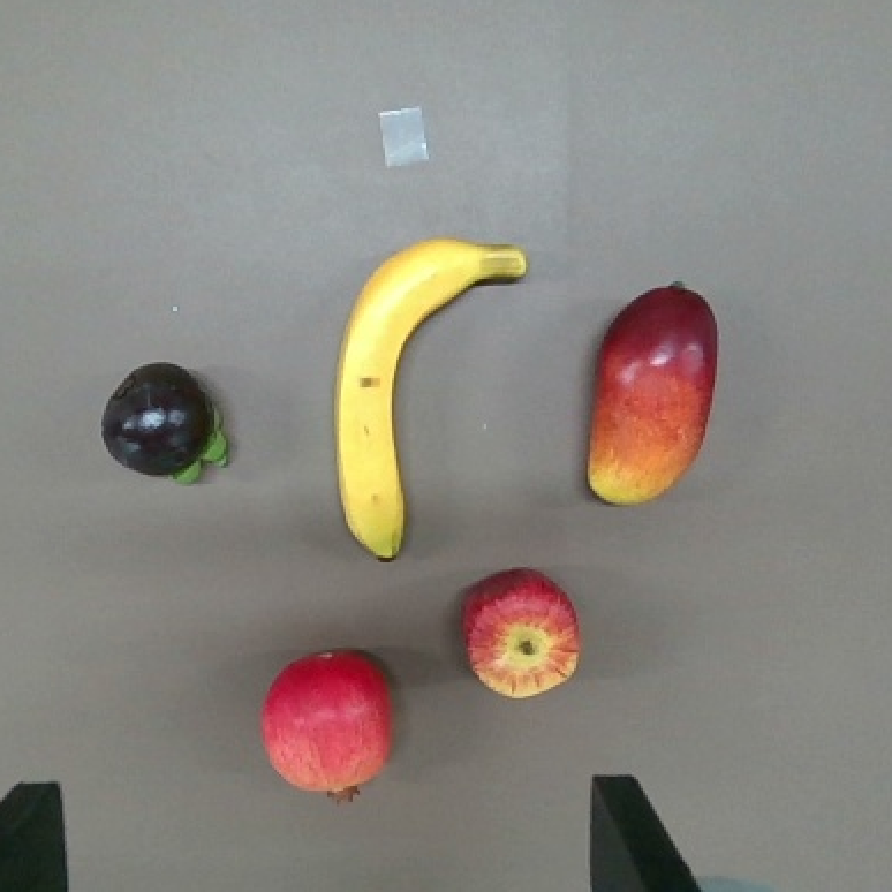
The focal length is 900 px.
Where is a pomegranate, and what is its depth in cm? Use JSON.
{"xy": [328, 706], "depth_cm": 49.0}
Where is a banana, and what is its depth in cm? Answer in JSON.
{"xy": [432, 273], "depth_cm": 47.8}
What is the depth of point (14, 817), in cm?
13.4
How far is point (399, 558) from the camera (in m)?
0.54
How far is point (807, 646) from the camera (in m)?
0.54
